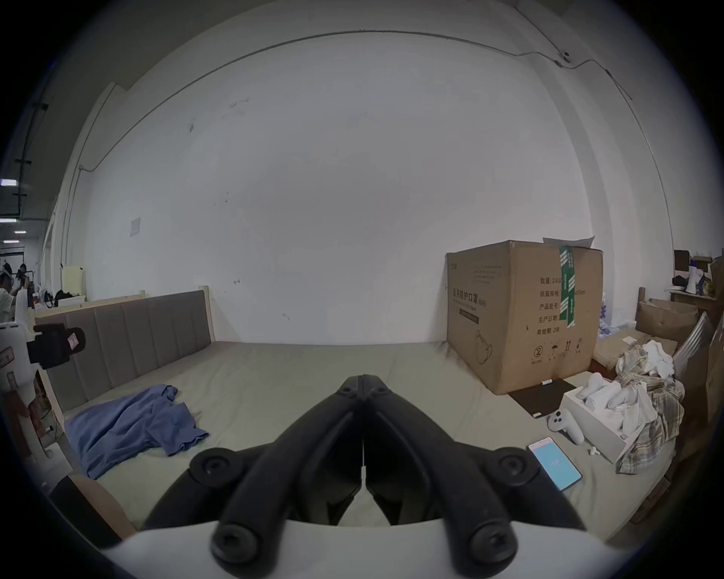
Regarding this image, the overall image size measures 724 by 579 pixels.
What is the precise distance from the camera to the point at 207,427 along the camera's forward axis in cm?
42.1

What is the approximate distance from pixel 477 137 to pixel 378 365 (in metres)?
1.502

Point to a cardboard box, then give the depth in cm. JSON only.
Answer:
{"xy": [520, 312], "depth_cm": 53.3}

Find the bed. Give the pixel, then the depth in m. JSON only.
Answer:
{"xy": [298, 375], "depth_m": 0.806}

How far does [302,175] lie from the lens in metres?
1.134

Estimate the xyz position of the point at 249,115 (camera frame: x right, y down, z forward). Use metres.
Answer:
(-0.851, -1.316, 1.112)

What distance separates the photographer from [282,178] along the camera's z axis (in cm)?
114.1

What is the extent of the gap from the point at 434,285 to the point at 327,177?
34.44 inches

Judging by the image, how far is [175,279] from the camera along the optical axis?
123.0 centimetres

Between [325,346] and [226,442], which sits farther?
[325,346]

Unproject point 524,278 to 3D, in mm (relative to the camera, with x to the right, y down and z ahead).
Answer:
(488, -34, 522)

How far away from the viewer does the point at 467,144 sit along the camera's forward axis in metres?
1.048

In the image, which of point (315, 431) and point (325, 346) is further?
point (325, 346)

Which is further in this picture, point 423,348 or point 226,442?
point 423,348

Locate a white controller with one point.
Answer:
(565, 425)

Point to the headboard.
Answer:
(129, 336)

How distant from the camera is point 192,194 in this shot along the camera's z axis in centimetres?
116.7

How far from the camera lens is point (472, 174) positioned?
1068 mm

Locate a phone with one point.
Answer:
(553, 464)

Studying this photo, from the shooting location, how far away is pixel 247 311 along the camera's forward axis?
4.009ft

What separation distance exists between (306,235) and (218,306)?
779mm

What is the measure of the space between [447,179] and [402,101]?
650 mm
